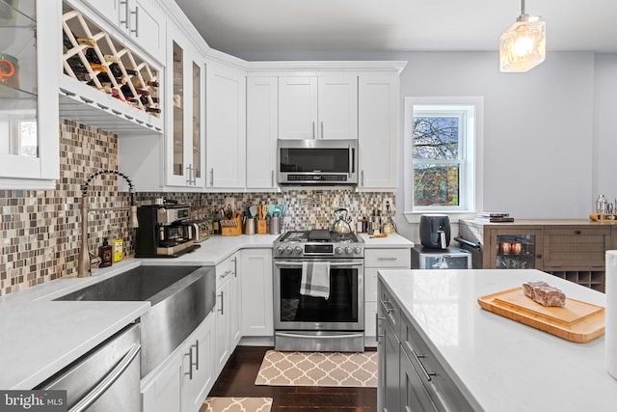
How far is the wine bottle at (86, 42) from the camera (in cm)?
145.4
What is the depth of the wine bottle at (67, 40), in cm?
141.4
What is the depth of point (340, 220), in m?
3.291
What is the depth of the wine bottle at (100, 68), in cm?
153.0
